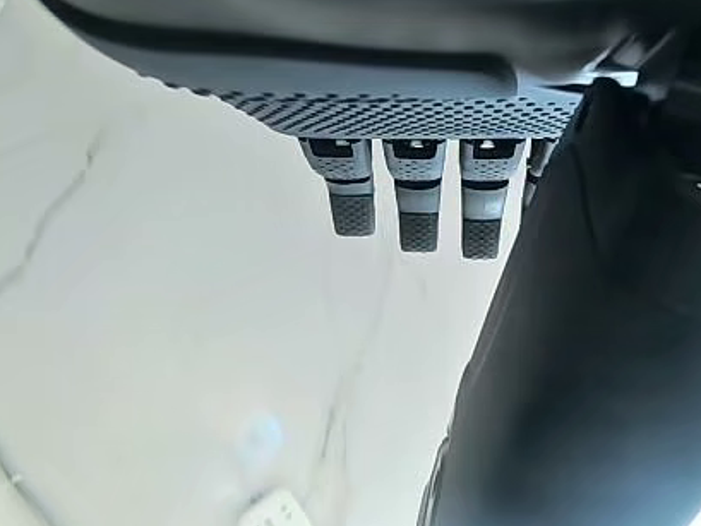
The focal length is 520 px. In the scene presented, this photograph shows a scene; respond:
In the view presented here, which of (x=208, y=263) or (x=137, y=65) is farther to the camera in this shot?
(x=208, y=263)

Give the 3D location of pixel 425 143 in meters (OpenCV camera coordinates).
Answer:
(0.021, -0.033, 0.141)

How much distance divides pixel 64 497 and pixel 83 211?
12.89 inches

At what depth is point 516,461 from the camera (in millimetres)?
69

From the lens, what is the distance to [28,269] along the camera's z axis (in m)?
0.693

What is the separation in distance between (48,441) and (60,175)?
315 millimetres

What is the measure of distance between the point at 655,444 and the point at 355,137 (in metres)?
0.079

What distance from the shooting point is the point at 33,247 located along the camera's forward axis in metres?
0.701

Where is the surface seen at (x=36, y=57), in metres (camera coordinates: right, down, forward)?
(-0.404, -0.273, 0.762)

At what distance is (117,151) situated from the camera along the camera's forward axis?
0.758 metres

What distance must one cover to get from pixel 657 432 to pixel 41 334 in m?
0.730

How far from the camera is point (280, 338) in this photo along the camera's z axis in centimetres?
74.5

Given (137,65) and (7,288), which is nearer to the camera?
(137,65)

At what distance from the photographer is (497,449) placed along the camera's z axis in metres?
0.071

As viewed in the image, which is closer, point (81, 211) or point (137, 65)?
point (137, 65)

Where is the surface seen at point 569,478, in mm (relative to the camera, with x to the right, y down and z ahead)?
(28, 28, 65)

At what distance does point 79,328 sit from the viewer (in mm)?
691

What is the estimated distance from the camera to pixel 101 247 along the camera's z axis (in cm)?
72.0

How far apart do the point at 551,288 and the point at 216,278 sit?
0.713 m

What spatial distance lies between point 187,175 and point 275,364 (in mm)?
287

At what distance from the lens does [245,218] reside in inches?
30.62
